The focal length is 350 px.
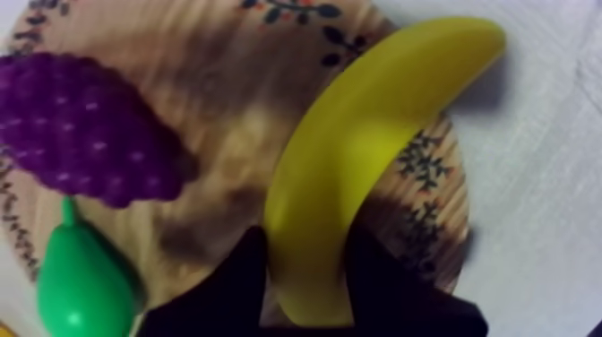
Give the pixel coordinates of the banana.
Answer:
(358, 152)

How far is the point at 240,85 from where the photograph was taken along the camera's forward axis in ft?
0.512

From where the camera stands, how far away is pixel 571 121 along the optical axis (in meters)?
0.142

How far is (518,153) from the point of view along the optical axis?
15.2 centimetres

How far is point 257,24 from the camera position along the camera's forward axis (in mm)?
144

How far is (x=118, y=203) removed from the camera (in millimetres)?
142

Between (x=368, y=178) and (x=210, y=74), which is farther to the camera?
(x=210, y=74)

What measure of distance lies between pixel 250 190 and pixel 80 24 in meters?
0.133

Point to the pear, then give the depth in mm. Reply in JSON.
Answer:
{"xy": [80, 286], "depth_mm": 156}

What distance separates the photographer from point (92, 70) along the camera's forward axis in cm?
13.9

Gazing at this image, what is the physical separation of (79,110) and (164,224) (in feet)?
0.292

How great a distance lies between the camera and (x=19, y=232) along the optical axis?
201 millimetres

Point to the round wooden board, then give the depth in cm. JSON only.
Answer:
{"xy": [243, 80], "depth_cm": 15.5}

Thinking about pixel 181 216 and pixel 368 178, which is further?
pixel 181 216

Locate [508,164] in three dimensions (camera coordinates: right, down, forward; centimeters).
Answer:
(10.6, -0.3, 15.4)

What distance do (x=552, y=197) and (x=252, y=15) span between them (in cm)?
18.3

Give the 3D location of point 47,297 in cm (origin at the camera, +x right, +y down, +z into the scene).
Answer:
(-14.6, 7.3, 15.1)

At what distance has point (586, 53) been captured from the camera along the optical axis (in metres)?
0.130

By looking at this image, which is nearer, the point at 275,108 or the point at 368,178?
the point at 368,178

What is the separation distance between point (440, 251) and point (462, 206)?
26 mm
